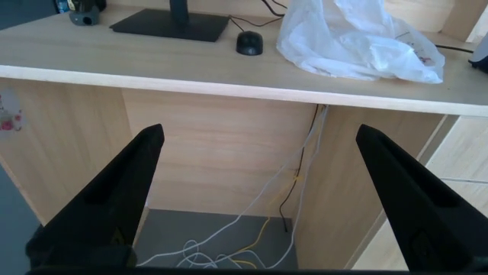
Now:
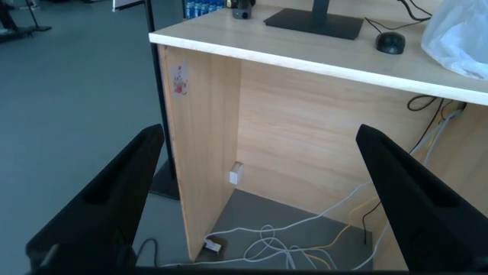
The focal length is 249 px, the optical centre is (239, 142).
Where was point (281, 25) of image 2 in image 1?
[134, 31]
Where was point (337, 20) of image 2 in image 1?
[200, 20]
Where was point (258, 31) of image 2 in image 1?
[97, 42]
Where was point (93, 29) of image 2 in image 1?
out of view
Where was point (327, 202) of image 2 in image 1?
[245, 201]
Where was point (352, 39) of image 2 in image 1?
[214, 41]
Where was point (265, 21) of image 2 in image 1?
[112, 27]
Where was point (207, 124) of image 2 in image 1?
[80, 154]
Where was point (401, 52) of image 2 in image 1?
[260, 52]
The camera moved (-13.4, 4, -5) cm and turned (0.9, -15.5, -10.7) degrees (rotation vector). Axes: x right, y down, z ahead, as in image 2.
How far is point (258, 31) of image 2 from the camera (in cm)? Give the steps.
In image 1: (97, 42)
Lens distortion: small
Without the rotation = (97, 42) rotated by (-0.9, 15.5, 10.7) degrees = (194, 40)
Parallax in x = 194 − 258 = -64 px
Pixels from centre = 194 − 239 = -45 px
Depth = (focal length × move right − pixels from centre × move ahead) / parallax = (249 × (-13.4) − (-45) × (-5)) / (-64) = (-3336.6 − 225) / (-64) = -3561.6 / (-64) = 55.6 cm
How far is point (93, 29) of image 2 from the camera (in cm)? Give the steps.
In image 1: out of view, so can't triangulate
Depth by eye ≈ 332.5 cm
